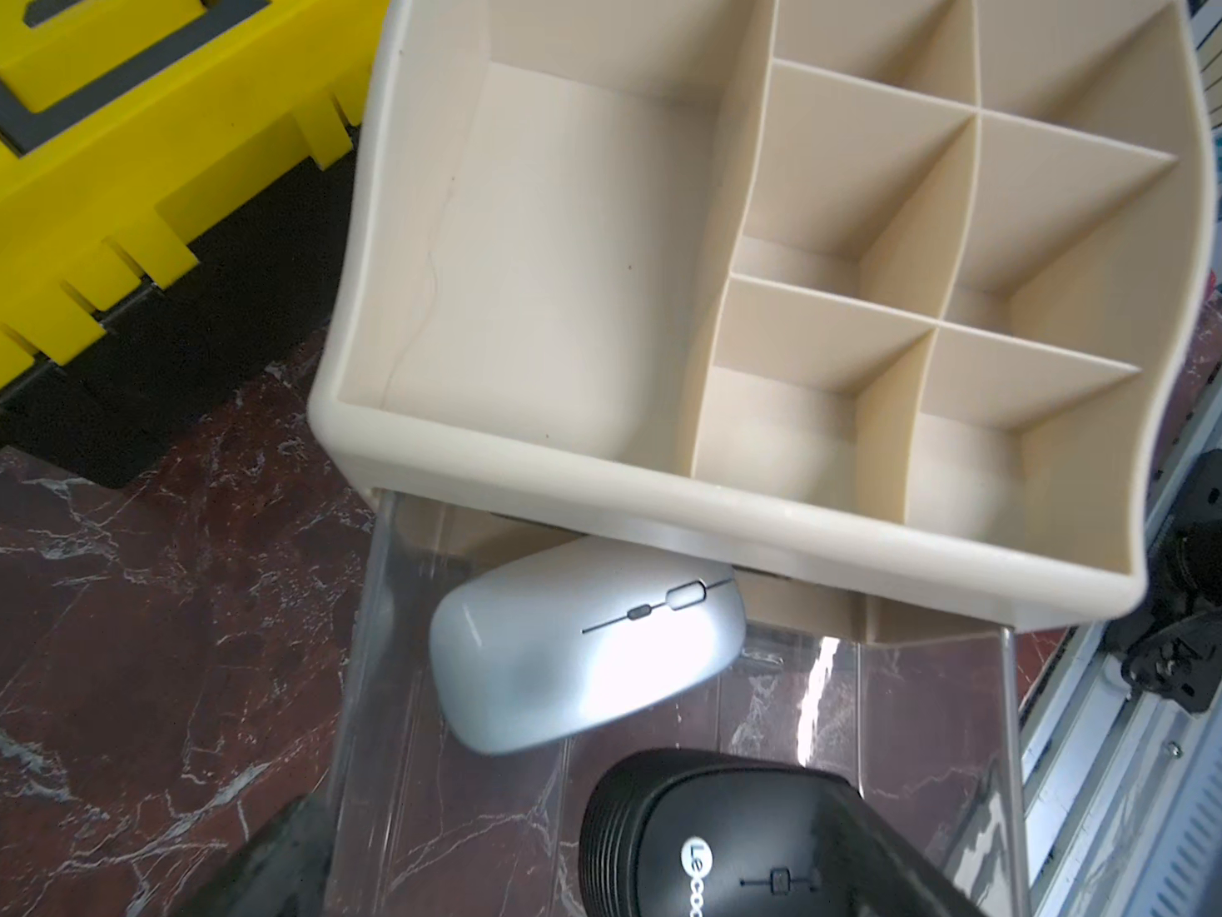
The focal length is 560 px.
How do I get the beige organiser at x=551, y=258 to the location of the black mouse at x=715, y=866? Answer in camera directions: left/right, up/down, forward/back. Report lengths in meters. 0.048 right / 0.171 down / 0.008 back
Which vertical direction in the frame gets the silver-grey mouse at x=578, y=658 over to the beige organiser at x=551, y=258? up
